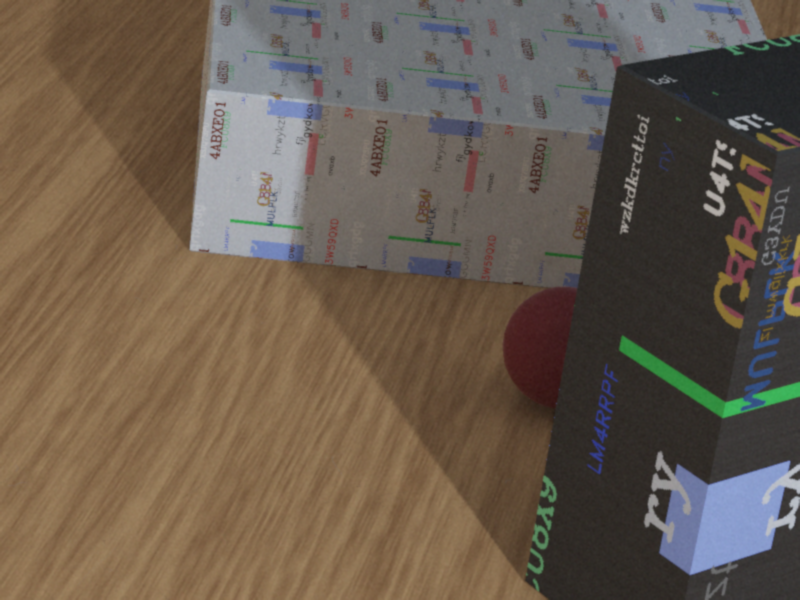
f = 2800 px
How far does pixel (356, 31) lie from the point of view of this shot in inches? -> 40.4
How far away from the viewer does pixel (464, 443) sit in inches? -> 34.8
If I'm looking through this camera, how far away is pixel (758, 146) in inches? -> 27.8
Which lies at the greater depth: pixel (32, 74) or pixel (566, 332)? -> pixel (32, 74)
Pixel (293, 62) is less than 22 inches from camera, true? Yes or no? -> no
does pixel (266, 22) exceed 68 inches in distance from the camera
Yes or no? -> no
